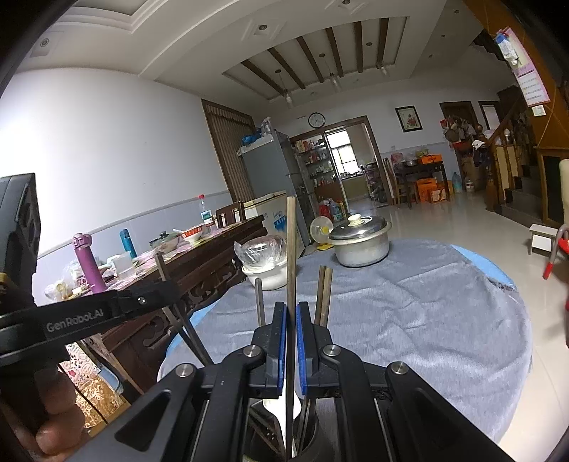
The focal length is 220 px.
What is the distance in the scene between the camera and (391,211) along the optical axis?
12.051ft

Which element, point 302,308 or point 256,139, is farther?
point 256,139

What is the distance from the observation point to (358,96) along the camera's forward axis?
3642 mm

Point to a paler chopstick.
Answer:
(291, 248)

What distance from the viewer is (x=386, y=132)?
377.4 cm

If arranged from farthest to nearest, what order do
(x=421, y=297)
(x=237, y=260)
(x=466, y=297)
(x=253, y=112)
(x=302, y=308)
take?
1. (x=253, y=112)
2. (x=237, y=260)
3. (x=421, y=297)
4. (x=466, y=297)
5. (x=302, y=308)

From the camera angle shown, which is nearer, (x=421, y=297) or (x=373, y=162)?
(x=421, y=297)

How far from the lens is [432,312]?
0.332 m

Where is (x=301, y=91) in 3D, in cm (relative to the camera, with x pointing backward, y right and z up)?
(-341.8, 25.2, 309.7)

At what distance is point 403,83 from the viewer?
318.3cm

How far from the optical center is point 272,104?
3.685 metres

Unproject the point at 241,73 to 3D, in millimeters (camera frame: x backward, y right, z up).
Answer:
(-2282, -662, 2521)

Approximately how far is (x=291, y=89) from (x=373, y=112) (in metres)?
1.806

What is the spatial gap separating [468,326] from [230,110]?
394.8 centimetres

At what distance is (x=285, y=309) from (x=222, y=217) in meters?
1.738

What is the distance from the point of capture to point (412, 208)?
3.369 metres

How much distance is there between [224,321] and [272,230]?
1.613 m

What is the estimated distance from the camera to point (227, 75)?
2198mm

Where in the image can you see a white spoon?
(281, 415)
